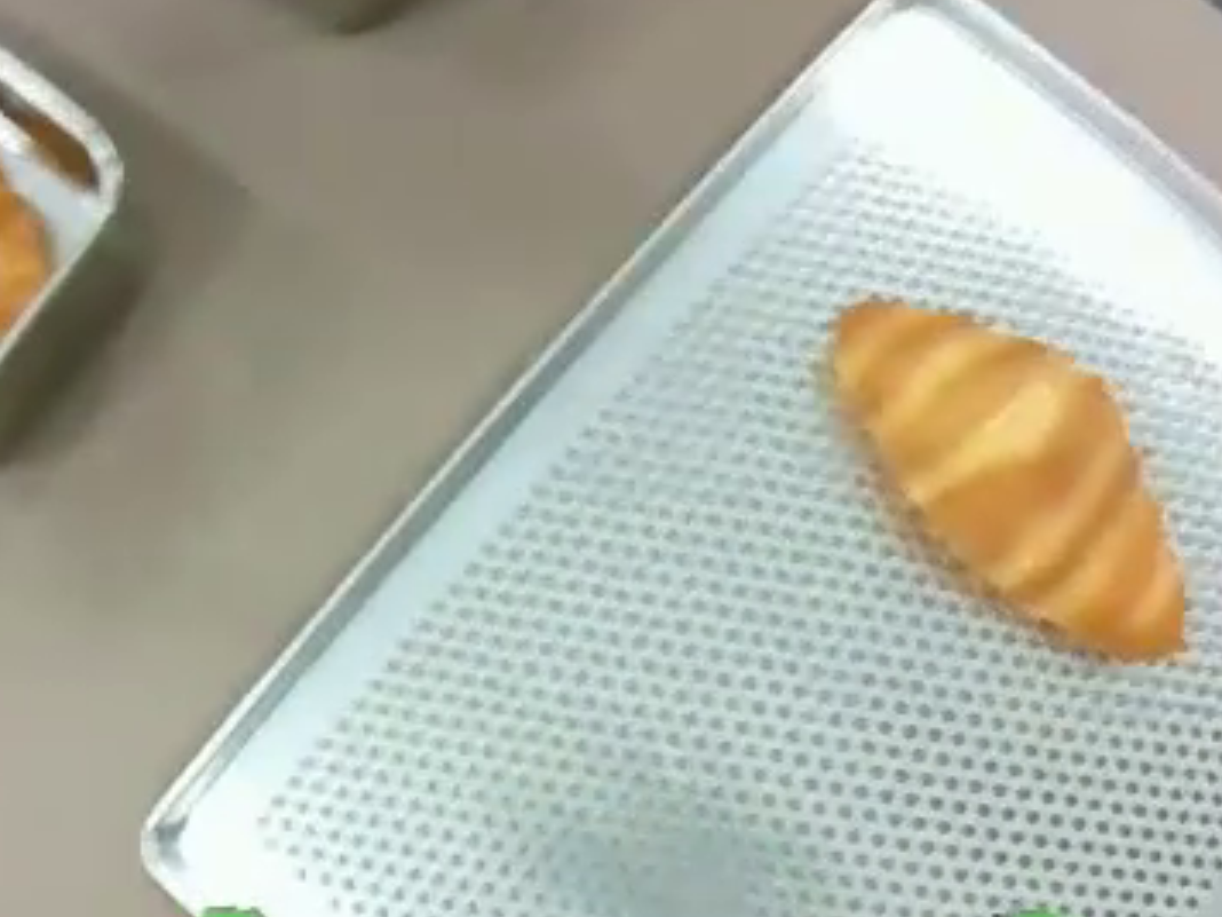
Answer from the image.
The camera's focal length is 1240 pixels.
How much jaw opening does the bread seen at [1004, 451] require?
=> About 6.9 cm.
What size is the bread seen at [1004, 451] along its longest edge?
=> About 14.2 cm.
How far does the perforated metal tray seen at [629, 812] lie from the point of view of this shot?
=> About 38.2 cm.
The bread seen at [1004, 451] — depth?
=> About 34.6 cm.
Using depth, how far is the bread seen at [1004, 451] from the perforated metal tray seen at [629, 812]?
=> About 15.7 cm.
